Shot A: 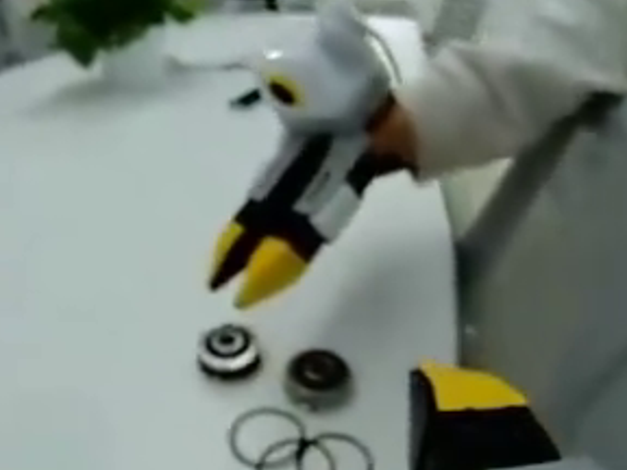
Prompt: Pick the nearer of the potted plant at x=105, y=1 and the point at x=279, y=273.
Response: the point at x=279, y=273

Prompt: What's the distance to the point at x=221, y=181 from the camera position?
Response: 53.0 centimeters

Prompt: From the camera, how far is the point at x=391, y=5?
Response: 314.2 centimeters

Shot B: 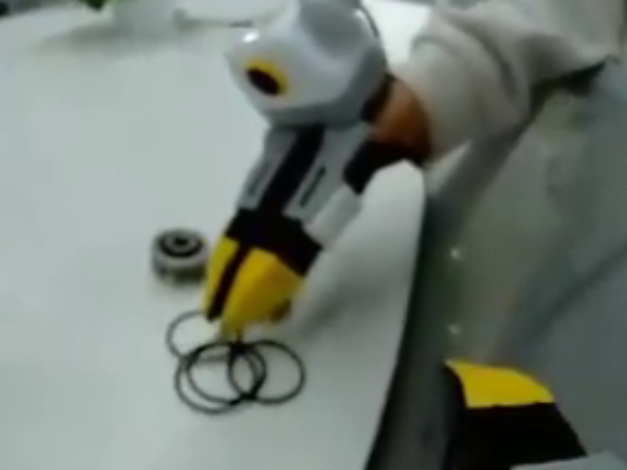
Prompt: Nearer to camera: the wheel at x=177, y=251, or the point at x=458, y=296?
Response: the wheel at x=177, y=251

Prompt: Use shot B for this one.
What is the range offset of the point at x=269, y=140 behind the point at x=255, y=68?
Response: 5.9 centimeters

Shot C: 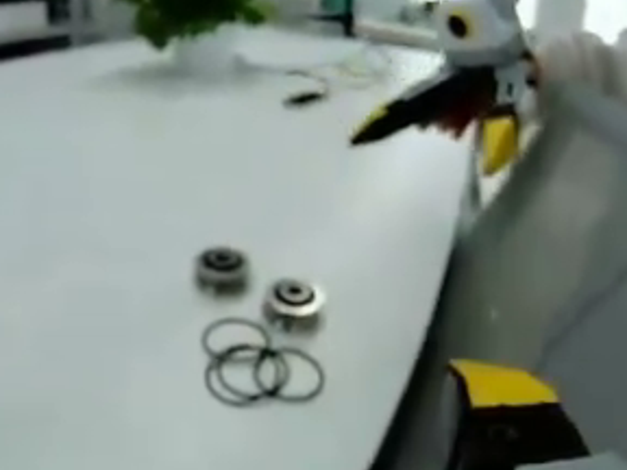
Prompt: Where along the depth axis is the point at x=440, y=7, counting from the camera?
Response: 36.6 centimeters

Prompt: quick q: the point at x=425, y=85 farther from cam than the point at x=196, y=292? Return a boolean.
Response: true

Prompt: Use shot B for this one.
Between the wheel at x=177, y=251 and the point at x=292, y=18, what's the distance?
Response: 16.6 centimeters

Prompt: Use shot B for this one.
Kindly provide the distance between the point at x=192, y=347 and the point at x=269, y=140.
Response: 13.8 centimeters

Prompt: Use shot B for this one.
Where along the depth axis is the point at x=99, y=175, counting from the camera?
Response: 39.2 centimeters

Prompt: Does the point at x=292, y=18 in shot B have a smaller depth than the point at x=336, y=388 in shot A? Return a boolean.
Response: true

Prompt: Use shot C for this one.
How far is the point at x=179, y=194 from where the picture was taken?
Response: 46.1 centimeters

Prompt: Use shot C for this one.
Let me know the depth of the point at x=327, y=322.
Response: 32.9 centimeters

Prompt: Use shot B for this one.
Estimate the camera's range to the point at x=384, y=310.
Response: 31.2 centimeters

